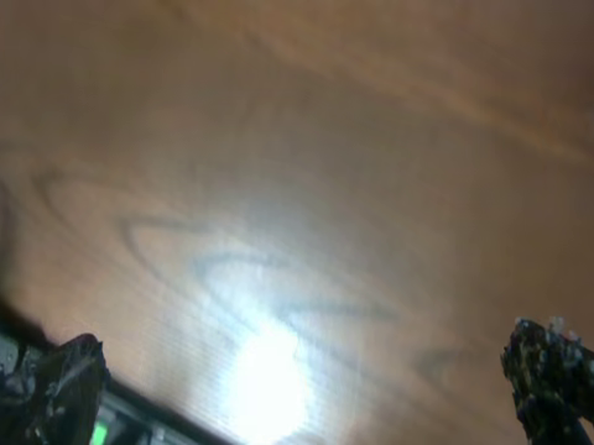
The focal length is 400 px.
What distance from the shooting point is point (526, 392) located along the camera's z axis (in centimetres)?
7.9

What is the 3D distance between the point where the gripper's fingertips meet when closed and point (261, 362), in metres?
0.330

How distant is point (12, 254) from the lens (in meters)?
0.456

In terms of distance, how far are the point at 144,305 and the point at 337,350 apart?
0.209m

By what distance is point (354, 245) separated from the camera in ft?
1.241

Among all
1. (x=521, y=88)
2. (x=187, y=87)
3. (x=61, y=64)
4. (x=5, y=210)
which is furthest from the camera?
(x=5, y=210)

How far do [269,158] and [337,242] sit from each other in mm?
104

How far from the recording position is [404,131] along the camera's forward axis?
362 millimetres

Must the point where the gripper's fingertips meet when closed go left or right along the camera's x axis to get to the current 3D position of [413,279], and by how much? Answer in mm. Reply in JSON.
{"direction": "right", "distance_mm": 108}

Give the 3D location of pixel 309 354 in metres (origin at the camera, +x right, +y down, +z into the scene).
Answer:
(0.013, 0.129, 0.395)

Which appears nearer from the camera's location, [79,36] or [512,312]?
[512,312]

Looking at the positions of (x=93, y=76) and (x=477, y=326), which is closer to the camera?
(x=477, y=326)

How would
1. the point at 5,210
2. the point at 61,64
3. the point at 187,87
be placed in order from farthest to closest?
the point at 5,210 > the point at 61,64 > the point at 187,87

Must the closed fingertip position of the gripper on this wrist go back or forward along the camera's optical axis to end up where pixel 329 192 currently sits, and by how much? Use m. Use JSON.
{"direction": "forward", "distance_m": 0.284}

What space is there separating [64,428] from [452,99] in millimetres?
360

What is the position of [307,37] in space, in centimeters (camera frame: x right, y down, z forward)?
(1.0, -17.3, 37.3)

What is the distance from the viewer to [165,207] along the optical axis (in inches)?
16.29

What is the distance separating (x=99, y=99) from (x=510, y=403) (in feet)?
1.485

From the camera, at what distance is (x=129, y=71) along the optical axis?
41.1cm

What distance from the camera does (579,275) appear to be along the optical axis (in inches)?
13.48

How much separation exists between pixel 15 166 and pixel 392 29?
0.428 m

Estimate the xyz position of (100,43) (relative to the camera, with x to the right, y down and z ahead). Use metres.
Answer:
(-0.205, -0.188, 0.415)

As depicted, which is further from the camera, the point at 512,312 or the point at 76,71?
the point at 76,71

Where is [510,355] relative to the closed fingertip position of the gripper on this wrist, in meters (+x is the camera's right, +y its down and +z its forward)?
(0.047, -0.006, -0.009)

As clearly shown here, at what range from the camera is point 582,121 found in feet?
1.095

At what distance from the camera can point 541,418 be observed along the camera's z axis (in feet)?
0.248

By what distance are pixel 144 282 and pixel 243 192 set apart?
0.147 meters
